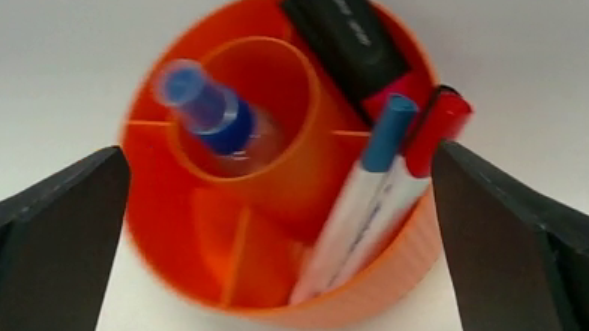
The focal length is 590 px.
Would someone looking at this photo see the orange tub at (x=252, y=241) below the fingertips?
Yes.
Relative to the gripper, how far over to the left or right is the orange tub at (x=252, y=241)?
Left 0.014 meters.
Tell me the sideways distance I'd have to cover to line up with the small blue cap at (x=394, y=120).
Right 0.040 meters.
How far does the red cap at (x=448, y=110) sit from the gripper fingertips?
0.079 meters.
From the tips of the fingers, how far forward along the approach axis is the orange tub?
0.022 meters.
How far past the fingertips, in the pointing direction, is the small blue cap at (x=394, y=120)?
0.048 meters.
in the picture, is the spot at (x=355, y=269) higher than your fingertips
No.
